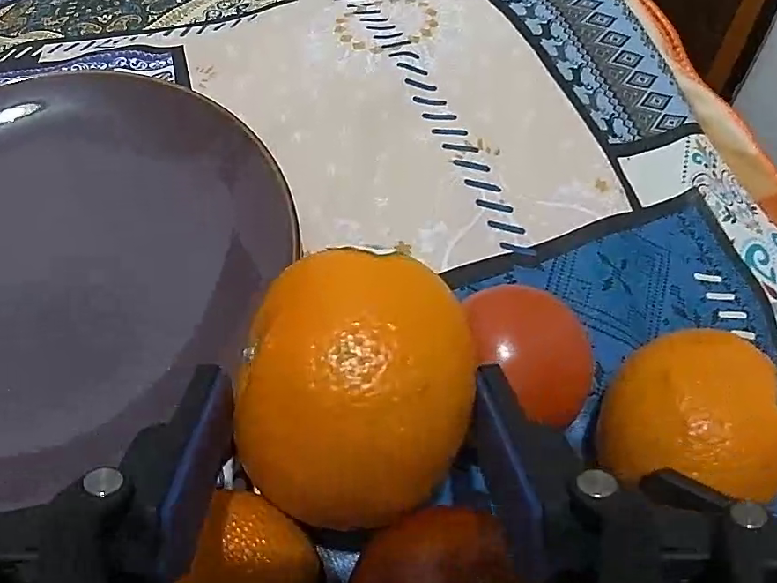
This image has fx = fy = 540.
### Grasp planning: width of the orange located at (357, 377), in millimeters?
47 mm.

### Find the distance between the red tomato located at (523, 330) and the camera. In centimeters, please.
13.4 cm.

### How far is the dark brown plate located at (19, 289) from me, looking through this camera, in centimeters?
16.1 cm.

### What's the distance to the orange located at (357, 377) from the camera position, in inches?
3.8 in.

